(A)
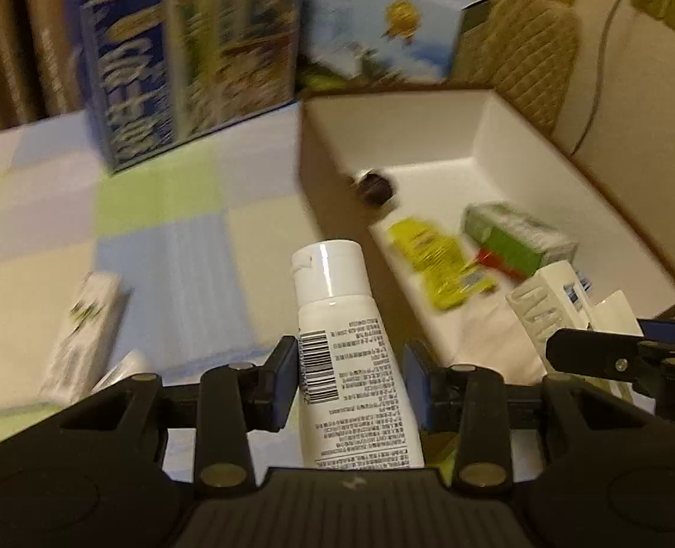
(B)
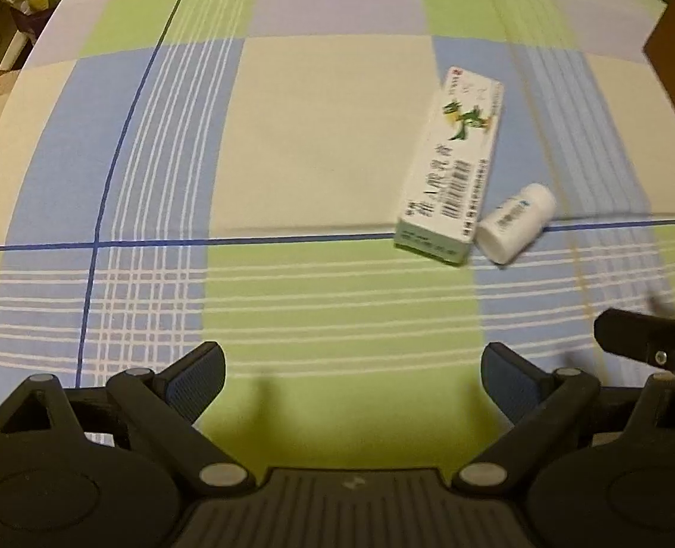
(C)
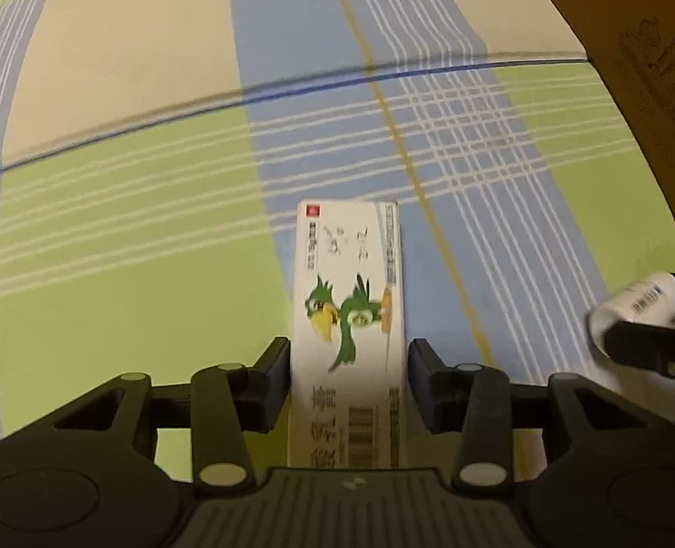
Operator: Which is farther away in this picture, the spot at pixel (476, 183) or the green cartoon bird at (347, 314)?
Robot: spot at pixel (476, 183)
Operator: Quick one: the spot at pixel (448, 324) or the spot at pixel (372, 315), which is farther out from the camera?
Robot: spot at pixel (448, 324)
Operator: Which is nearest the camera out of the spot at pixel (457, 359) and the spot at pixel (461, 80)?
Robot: spot at pixel (457, 359)
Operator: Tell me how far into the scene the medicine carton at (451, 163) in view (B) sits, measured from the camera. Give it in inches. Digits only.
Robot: 9
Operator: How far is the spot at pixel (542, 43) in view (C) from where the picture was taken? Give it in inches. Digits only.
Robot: 10
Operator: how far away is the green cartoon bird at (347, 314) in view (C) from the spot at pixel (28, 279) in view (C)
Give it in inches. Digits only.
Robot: 6
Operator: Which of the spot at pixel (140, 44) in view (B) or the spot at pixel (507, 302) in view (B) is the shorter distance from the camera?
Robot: spot at pixel (507, 302) in view (B)
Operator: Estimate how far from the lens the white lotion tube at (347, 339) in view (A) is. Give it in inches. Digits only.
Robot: 6
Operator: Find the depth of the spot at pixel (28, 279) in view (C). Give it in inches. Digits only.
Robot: 7
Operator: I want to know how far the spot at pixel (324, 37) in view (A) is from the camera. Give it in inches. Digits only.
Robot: 21
